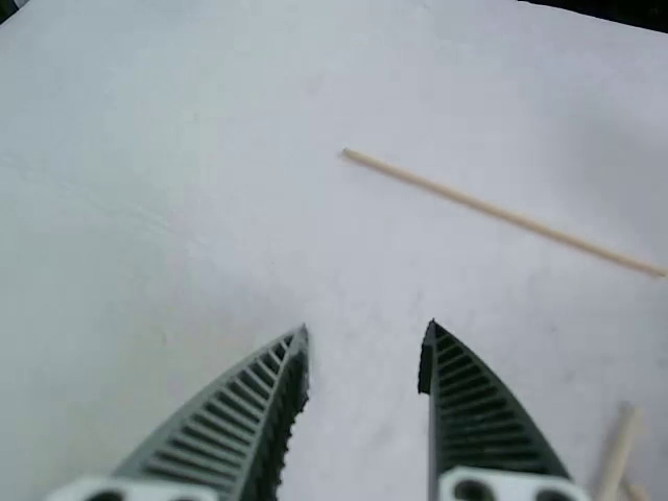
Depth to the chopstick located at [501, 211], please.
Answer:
26.4 cm
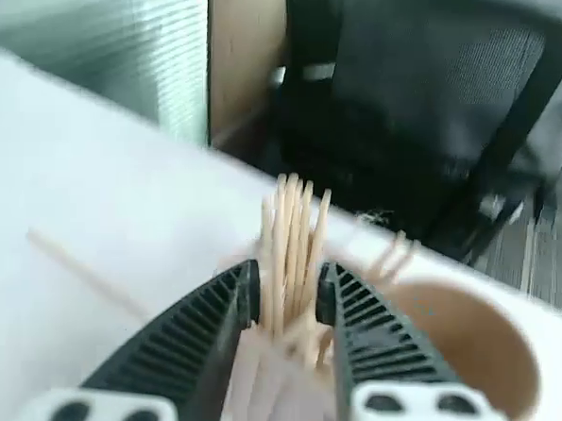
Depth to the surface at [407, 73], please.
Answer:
65.7 cm
